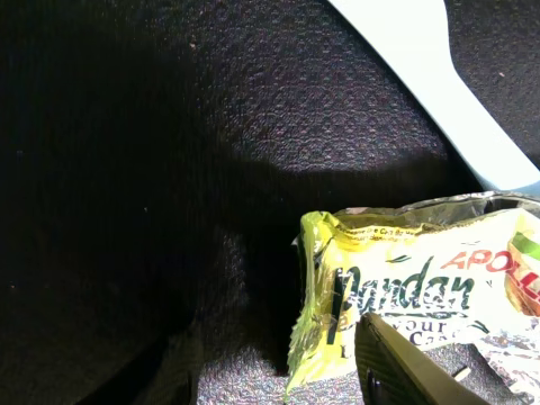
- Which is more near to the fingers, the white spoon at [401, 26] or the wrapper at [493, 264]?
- Closer one's the wrapper.
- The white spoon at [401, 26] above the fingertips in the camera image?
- Yes.
